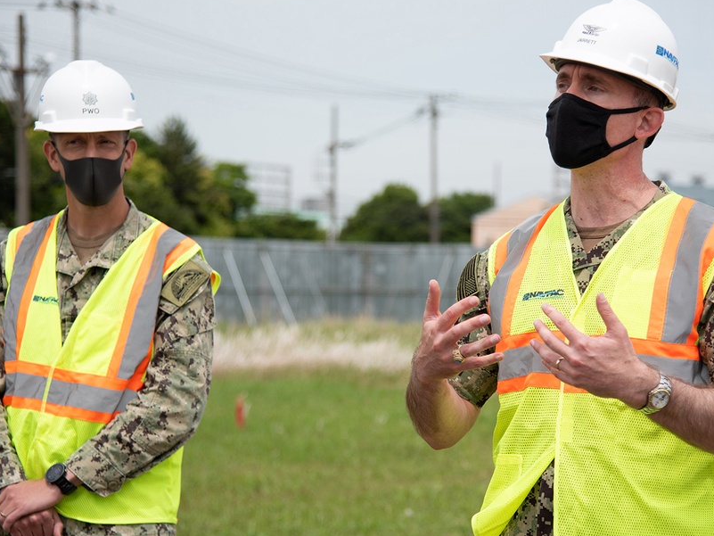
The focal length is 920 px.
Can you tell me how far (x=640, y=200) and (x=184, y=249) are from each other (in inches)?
74.9

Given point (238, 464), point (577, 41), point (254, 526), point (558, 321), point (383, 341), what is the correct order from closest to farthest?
1. point (558, 321)
2. point (577, 41)
3. point (254, 526)
4. point (238, 464)
5. point (383, 341)

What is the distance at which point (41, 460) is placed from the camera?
11.7 ft

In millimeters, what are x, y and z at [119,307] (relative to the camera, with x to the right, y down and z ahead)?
(-957, 158, 3711)

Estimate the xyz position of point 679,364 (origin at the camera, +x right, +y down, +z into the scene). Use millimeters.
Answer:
(956, 285, 2692)

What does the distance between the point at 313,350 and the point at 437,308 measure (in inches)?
622

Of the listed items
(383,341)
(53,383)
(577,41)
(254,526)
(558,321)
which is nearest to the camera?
(558,321)

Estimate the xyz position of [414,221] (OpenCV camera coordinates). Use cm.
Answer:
(434, -352, 6947)

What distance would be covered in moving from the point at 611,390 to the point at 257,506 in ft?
23.1

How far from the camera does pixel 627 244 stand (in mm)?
2878

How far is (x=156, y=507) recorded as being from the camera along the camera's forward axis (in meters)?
3.66

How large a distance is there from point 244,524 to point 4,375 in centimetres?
484

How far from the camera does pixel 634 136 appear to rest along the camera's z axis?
301 centimetres

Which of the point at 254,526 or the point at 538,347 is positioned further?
the point at 254,526

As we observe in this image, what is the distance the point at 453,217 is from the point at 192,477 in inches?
2610

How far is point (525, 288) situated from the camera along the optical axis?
9.99ft

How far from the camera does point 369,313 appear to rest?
35314mm

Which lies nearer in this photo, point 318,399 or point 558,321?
point 558,321

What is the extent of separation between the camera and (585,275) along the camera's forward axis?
297cm

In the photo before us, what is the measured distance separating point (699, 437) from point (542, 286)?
0.73 m

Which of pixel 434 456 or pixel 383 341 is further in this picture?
pixel 383 341

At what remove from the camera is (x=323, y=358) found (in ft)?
59.1

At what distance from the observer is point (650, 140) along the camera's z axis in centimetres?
309
